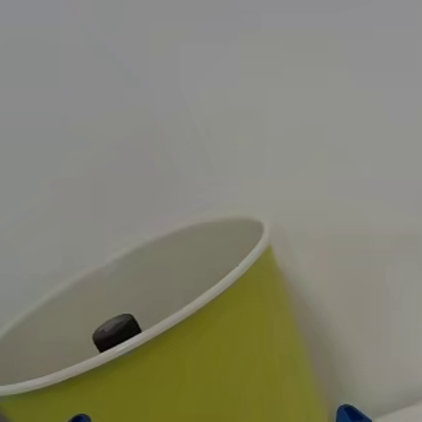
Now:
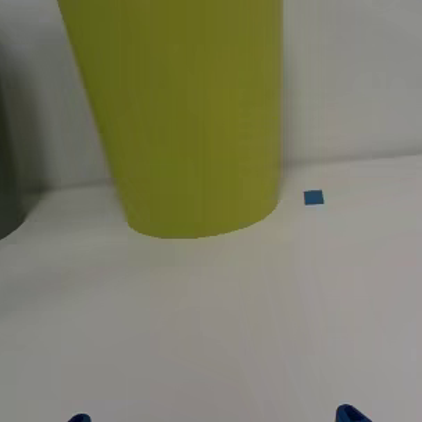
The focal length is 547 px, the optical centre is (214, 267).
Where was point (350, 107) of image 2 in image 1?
[412, 337]
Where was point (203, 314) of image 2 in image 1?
out of view
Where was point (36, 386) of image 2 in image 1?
out of view
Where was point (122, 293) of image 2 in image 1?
out of view
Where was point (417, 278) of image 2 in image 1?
out of view
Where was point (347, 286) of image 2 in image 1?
out of view
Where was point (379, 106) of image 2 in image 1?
out of view
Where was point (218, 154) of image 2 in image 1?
out of view
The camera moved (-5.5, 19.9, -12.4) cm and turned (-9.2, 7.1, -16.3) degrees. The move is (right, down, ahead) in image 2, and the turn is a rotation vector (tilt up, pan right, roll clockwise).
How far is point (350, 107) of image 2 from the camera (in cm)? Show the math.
In image 1: (412, 337)
Lens distortion: small
Corrected for the turn = (412, 337) rotated by (9.2, -7.1, 16.3) degrees = (323, 290)
Parallax in y = 290 - 107 = 183 px
Pixels from centre = 290 - 267 = 23 px
Depth = (focal length * move down - pixels from centre * move ahead) / parallax = (547 * 19.9 - 23 * (-12.4)) / 183 = (10885.3 - (-285.2)) / 183 = 11170.5 / 183 = 61.0 cm
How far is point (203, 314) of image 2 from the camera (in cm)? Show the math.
In image 1: out of view, so can't triangulate
Depth by eye: about 38.2 cm
